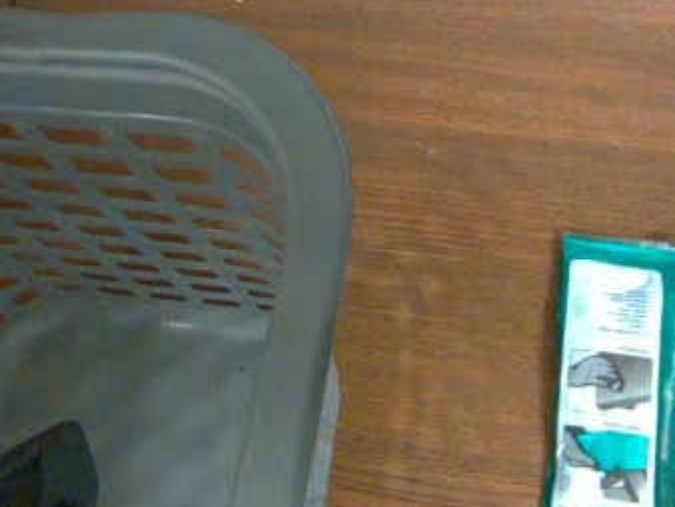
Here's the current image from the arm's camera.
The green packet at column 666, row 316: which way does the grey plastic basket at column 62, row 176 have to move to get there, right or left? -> Right.
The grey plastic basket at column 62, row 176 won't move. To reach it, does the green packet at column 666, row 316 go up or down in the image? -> Up.
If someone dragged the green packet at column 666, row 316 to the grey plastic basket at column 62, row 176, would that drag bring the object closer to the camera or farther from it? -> Closer.
